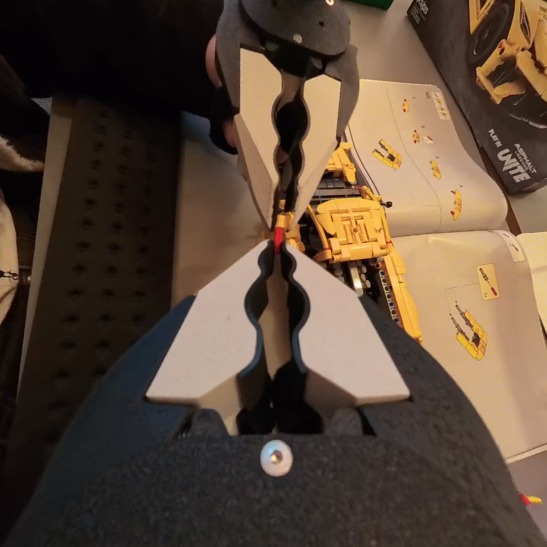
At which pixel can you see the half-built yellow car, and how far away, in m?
(356,233), 0.249 m

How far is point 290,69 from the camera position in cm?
17.6

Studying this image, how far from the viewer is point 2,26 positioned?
0.246 m

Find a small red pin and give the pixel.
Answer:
(278,242)

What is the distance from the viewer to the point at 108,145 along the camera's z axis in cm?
27.5

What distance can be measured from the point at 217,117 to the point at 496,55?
451mm

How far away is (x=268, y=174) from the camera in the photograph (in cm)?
14.7

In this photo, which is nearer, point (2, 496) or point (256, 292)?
point (256, 292)

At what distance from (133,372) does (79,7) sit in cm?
32.7

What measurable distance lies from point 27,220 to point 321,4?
344 millimetres

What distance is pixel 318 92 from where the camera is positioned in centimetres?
16.4

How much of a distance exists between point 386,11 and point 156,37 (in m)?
0.464

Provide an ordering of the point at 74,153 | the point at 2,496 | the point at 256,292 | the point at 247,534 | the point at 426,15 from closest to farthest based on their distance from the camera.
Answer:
the point at 247,534
the point at 256,292
the point at 2,496
the point at 74,153
the point at 426,15

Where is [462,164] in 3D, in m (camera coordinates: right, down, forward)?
(0.273, -0.157, 0.376)

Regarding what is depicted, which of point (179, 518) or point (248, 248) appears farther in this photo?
point (248, 248)

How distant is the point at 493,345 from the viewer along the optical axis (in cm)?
31.4

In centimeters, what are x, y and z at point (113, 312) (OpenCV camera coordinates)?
(-13.6, 3.3, 23.5)

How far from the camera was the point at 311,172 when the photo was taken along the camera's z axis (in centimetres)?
15.5

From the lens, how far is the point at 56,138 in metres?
0.293
